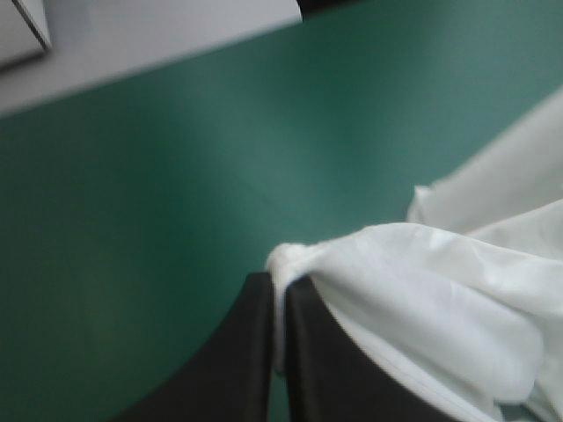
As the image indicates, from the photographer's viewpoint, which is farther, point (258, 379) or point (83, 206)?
point (83, 206)

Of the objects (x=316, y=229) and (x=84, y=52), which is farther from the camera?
(x=84, y=52)

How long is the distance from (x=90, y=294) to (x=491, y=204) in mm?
411

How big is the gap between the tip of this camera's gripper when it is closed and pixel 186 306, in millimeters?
331

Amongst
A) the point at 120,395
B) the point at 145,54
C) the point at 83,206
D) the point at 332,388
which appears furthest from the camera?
the point at 145,54

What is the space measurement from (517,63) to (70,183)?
1.853 feet

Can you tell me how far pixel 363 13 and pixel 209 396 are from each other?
2.124ft

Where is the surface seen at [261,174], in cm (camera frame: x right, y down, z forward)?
(-1.9, -1.7, 50.0)

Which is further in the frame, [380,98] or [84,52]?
[84,52]

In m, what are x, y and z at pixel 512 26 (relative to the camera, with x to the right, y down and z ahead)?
(0.306, -0.213, 0.575)

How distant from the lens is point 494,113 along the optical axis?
50.2 cm

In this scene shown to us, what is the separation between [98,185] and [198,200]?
0.131 m

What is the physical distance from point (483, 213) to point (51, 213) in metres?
0.472

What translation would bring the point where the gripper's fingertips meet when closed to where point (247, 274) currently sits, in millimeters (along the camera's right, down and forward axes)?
(-32, 54, 316)

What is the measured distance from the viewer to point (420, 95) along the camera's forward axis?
53.3cm

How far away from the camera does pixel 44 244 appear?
490 millimetres

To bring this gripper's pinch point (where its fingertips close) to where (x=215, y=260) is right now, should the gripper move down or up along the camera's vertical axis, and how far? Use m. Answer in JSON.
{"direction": "down", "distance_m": 0.042}

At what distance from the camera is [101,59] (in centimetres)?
198.8

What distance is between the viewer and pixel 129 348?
0.413 meters

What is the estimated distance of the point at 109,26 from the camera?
2107 mm

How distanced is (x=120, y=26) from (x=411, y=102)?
1.932 meters

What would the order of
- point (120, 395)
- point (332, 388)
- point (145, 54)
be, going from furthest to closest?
point (145, 54), point (120, 395), point (332, 388)

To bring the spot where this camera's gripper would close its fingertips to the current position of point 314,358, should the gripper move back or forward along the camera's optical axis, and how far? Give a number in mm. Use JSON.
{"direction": "back", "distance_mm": 44}

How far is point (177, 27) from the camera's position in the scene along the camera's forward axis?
2034 millimetres

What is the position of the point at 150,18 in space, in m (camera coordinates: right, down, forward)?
(-0.608, -0.822, 2.099)

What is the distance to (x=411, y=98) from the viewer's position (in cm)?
53.2

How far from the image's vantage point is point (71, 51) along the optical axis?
2051mm
